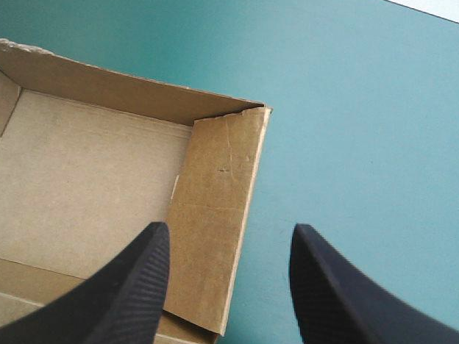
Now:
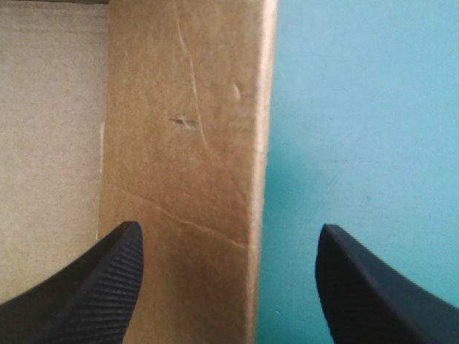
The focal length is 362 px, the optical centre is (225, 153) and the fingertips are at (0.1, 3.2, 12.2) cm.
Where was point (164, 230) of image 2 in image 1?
[207, 215]
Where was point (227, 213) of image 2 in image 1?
[237, 200]
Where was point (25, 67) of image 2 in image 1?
[136, 146]
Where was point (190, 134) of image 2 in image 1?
[226, 175]
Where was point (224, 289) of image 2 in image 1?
[232, 228]
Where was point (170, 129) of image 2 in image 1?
[217, 173]
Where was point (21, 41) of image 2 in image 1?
[138, 133]
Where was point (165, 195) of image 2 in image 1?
[209, 200]
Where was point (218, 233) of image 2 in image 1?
[232, 208]
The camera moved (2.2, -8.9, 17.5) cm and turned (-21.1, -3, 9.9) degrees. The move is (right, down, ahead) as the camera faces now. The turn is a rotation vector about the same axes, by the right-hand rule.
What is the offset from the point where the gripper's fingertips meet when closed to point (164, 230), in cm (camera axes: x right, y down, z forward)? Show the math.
Same point in image 1: (207, 215)
Lens distortion: small
With the camera's turn undone = (207, 215) rotated by (21.1, 3, -9.9) degrees = (225, 81)
Disparity in y = 81 - 230 = -149 px
Pixels from centre = 81 - 153 = -72 px
Depth = (focal length · move down - pixels from centre · move ahead) / disparity = (362 · (-8.9) - (-72) · 17.5) / (-149) = (-3221.8 - (-1260)) / (-149) = -1961.8 / (-149) = 13.2 cm
Right of the camera = (x - centre x) · depth / focal length = (164 - 225) · 13.2 / 362 = -2.2 cm
Down from the camera = (y - centre y) · depth / focal length = (230 - 153) · 13.2 / 362 = 2.8 cm
Offset = (right, down, depth) - fingertips = (-2.2, 2.8, 13.2) - (0.1, 3.2, 12.2) = (-2.3, -0.4, 1.0) cm
If I closed now, would that point be between the fingertips? maybe
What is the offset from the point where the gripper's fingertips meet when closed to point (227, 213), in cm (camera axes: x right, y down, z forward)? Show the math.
Same point in image 1: (237, 200)
Lens distortion: small
With the camera's turn undone = (237, 200) rotated by (21.1, 3, -9.9) degrees = (253, 61)
Disparity in y = 61 - 213 = -152 px
Pixels from centre = 61 - 153 = -92 px
Depth = (focal length · move down - pixels from centre · move ahead) / disparity = (362 · (-8.9) - (-92) · 17.5) / (-152) = (-3221.8 - (-1610)) / (-152) = -1611.8 / (-152) = 10.6 cm
Right of the camera = (x - centre x) · depth / focal length = (227 - 225) · 10.6 / 362 = 0.1 cm
Down from the camera = (y - centre y) · depth / focal length = (213 - 153) · 10.6 / 362 = 1.8 cm
Offset = (right, down, depth) - fingertips = (0.1, 1.8, 10.6) - (0.1, 3.2, 12.2) = (0.0, -1.4, -1.6) cm
If I closed now, would that point be between the fingertips? no
